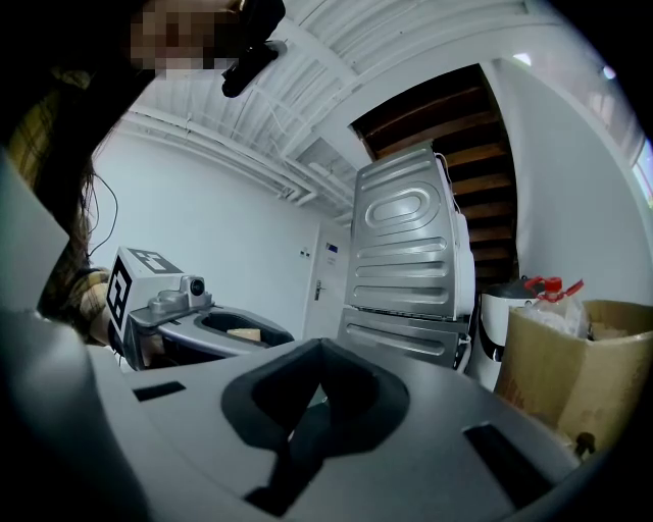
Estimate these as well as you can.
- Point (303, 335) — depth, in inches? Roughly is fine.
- 84 inches
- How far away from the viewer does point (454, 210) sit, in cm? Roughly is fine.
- 50 centimetres
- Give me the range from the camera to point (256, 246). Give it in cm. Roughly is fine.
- 182 centimetres
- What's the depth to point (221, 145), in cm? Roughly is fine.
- 124 centimetres
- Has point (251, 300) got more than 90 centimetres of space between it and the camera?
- Yes
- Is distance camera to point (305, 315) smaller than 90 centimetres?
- No
